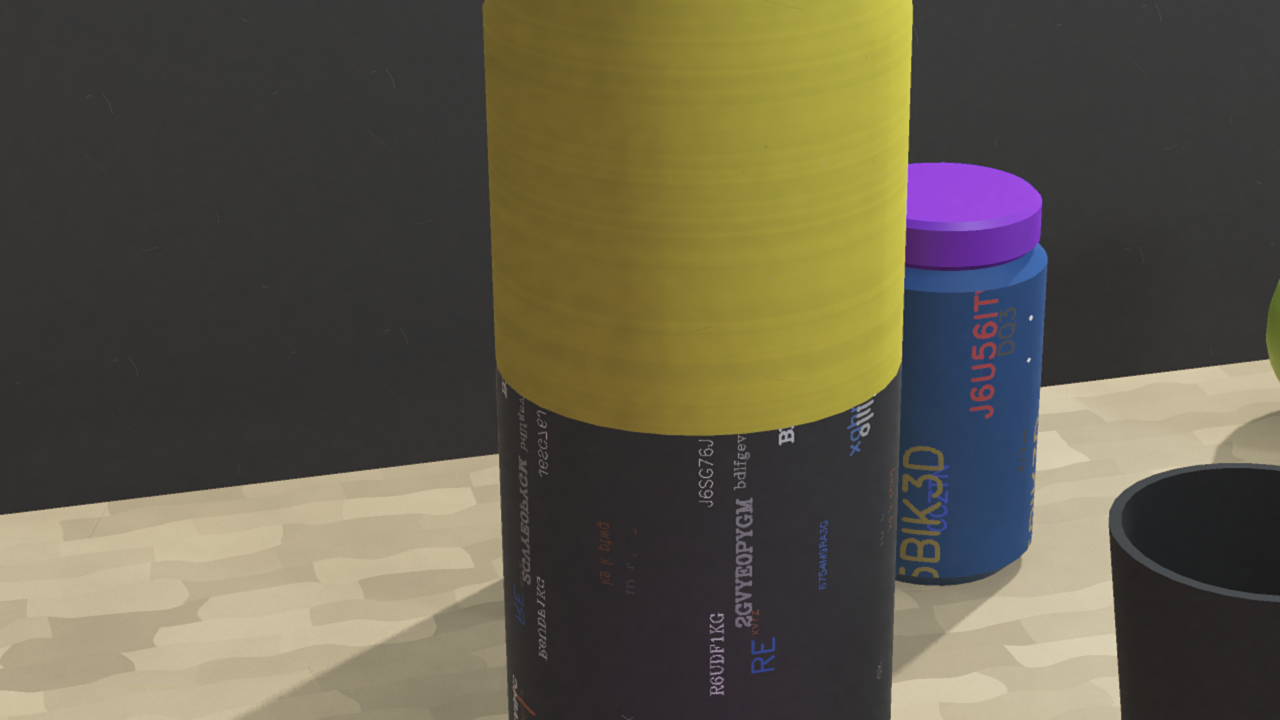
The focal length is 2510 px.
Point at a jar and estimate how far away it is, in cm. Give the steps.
Pixel: (968, 373)
Edge pixels: (965, 582), (979, 166)
Span in the image = √((979 - 965)² + (582 - 166)²) = 416 px
True span ≈ 12.6 cm
Distance from the camera = focal length × true span / span in the image = 2510 × 12.6 / 416 = 76.0 cm
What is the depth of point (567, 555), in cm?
52.6
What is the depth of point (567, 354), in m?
0.51
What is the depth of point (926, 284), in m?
0.73
